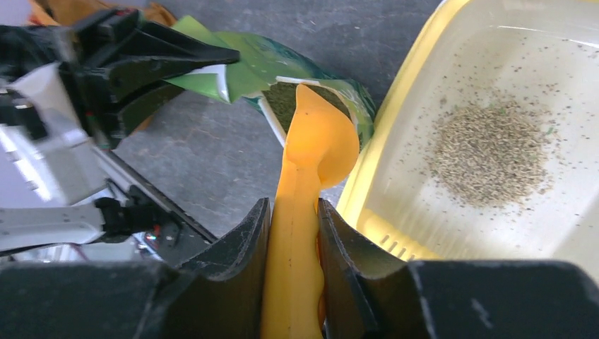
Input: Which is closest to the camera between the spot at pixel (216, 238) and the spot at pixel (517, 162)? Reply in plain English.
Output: The nearer one is the spot at pixel (517, 162).
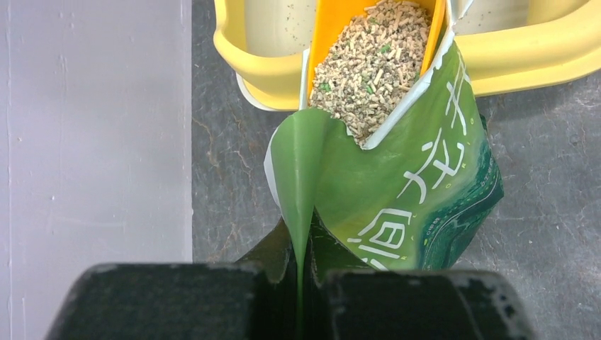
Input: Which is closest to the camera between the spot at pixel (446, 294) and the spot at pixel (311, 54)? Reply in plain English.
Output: The nearer one is the spot at pixel (446, 294).
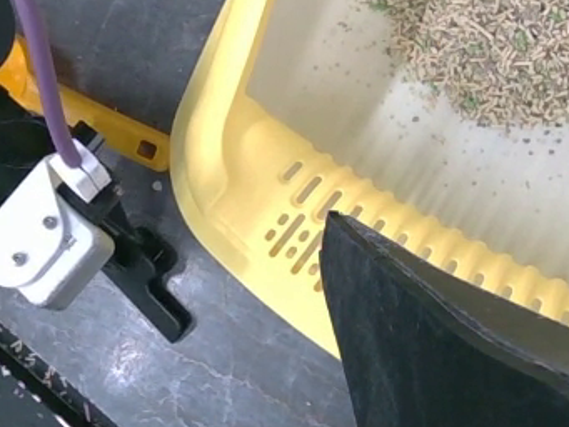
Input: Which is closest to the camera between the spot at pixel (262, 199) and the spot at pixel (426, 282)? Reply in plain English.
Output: The nearer one is the spot at pixel (426, 282).
